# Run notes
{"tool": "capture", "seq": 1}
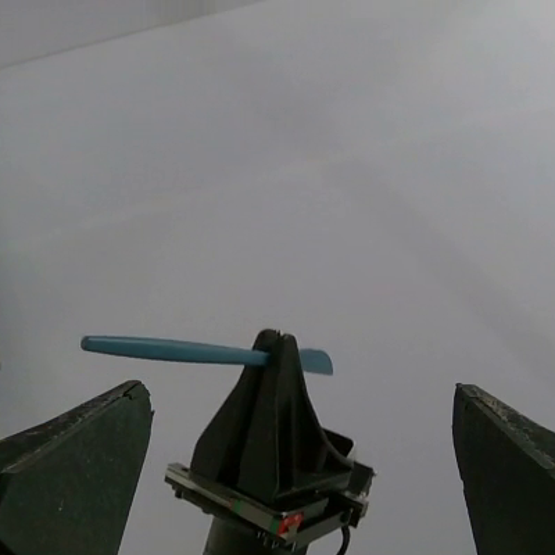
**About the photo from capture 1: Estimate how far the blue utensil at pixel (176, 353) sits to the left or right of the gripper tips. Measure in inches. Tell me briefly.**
Approximately 2.0 in to the left.

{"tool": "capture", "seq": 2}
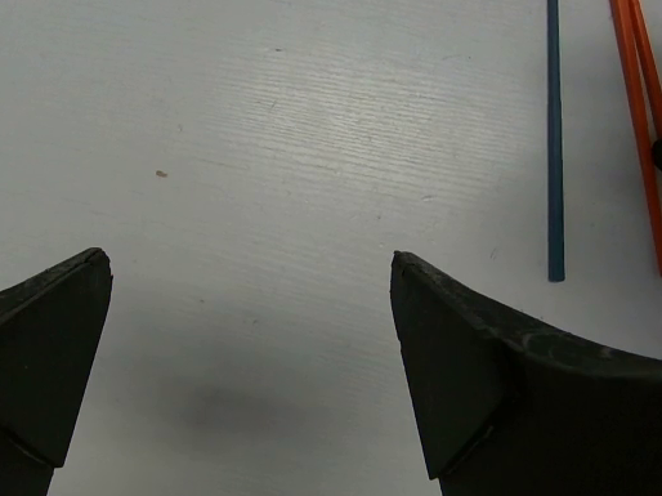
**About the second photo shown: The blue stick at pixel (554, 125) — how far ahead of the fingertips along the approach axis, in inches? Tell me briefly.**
5.4 in in the pointing direction.

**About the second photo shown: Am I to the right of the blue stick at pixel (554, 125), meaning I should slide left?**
Nope.

